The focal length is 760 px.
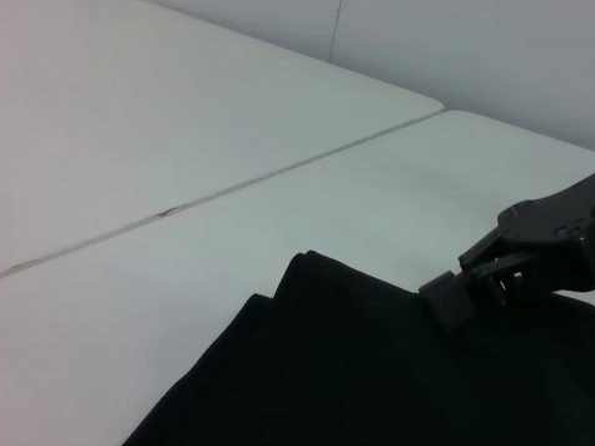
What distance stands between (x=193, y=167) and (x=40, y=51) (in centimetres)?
29.5

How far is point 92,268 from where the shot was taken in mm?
417

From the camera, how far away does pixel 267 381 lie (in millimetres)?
339

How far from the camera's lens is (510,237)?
1.264 feet

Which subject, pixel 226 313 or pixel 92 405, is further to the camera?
pixel 226 313

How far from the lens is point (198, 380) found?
0.34m

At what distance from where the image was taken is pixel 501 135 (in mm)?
789

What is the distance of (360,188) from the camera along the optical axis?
591mm

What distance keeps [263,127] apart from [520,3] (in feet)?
1.09

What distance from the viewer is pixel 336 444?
0.31m

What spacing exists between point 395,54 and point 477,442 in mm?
655

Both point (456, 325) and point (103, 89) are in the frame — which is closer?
point (456, 325)

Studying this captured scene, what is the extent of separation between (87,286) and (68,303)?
20 millimetres

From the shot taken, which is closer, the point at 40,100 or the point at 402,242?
the point at 402,242

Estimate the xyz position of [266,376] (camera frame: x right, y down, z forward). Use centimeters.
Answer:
(-1.4, 6.9, 34.2)

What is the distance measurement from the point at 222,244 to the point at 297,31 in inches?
22.31

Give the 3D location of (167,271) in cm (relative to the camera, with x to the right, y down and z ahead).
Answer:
(-7.3, 2.7, 42.8)

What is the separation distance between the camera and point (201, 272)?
17.05 inches

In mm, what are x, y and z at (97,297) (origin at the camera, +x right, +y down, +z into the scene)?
(-103, 38, 393)

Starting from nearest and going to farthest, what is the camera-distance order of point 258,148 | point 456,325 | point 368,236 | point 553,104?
point 456,325
point 368,236
point 258,148
point 553,104

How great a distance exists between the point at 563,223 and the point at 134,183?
11.41 inches

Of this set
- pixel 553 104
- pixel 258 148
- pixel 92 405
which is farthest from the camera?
pixel 553 104

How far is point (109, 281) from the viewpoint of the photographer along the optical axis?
1.339ft
